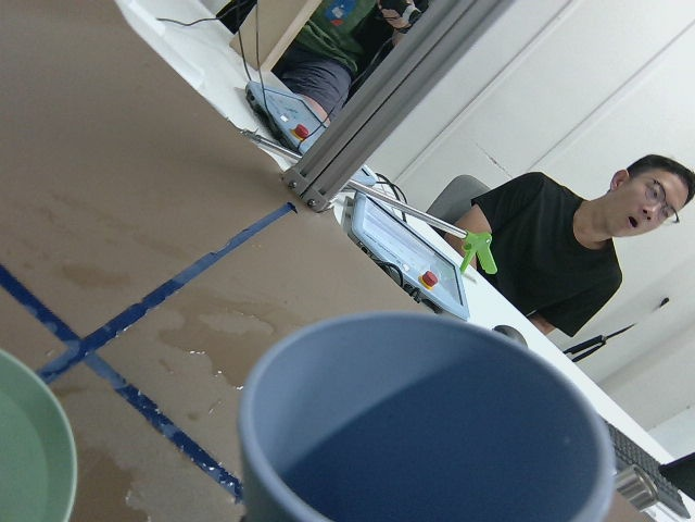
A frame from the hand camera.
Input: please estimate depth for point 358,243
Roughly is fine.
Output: 90 cm, roughly.
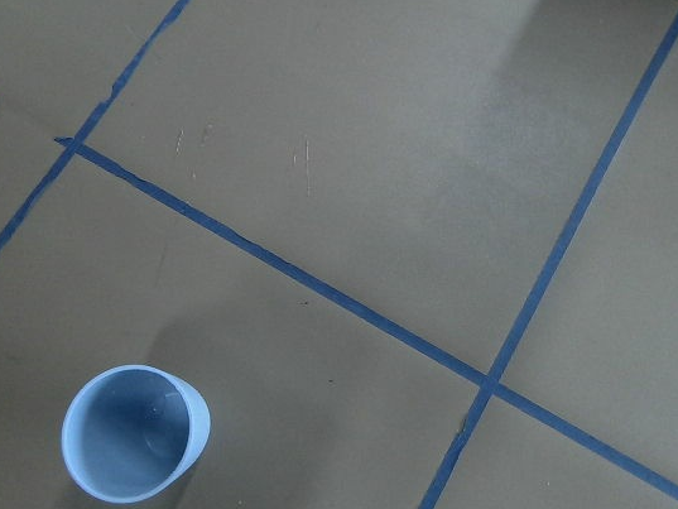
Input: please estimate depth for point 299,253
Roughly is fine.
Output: 48 cm, roughly.
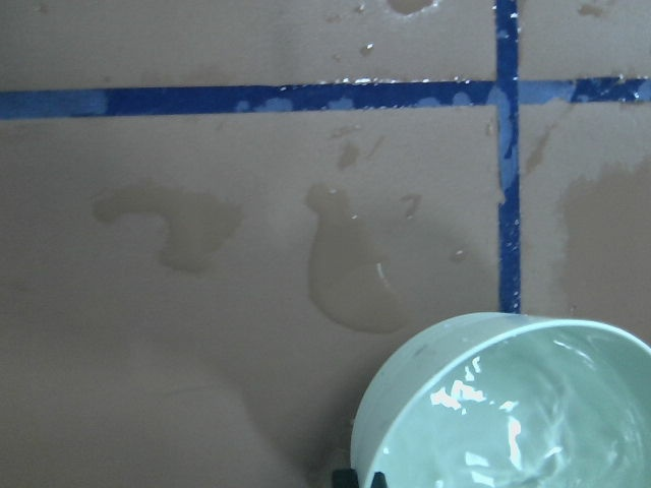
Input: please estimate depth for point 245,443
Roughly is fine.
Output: 19 cm, roughly.
